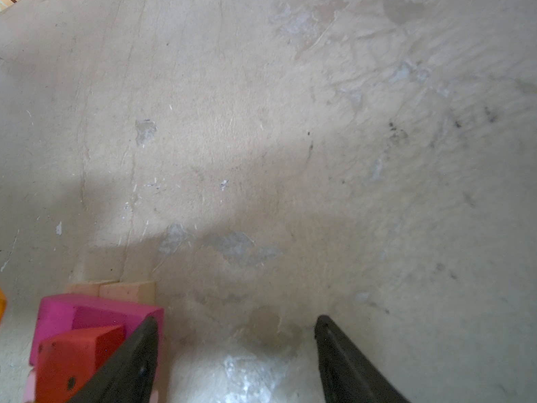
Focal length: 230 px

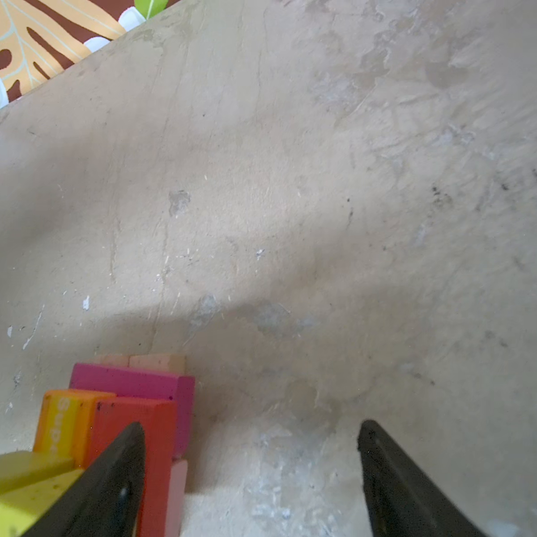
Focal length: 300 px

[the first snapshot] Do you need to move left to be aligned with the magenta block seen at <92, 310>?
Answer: yep
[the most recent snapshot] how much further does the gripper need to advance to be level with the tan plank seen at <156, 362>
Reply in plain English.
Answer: Moving straight along its axis, the tool tip reaches the level of the tan plank seen at <156, 362> after 2.0 in.
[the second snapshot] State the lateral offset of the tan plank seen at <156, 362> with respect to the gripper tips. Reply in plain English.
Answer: The left/right gap between the gripper fingers and the tan plank seen at <156, 362> measures 1.7 in left.
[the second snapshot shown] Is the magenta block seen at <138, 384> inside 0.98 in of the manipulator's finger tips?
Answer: nope
